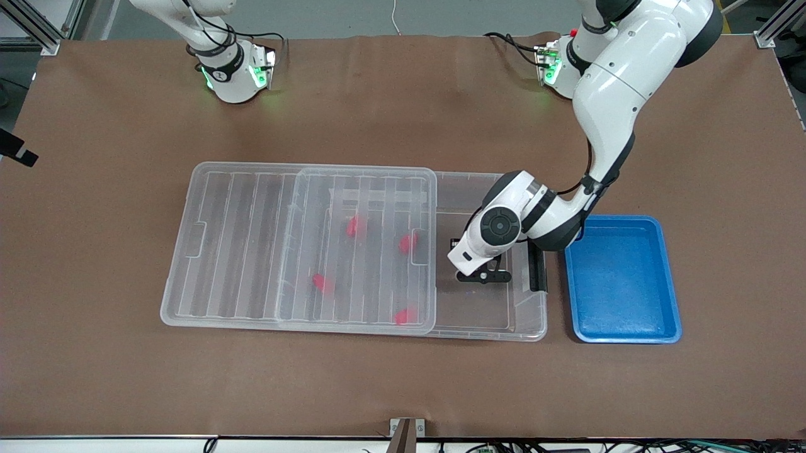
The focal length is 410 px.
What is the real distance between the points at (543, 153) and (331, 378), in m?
0.858
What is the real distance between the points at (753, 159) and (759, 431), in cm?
74.3
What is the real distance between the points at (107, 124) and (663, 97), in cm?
172.3
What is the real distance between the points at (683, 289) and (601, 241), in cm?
22.8
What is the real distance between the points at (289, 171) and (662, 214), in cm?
100.7
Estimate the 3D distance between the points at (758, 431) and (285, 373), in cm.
110.6
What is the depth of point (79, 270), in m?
1.119
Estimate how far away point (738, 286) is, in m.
1.069
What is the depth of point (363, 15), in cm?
253.0
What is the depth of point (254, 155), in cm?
124.1
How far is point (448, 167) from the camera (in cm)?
121.4
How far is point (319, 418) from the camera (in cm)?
98.1
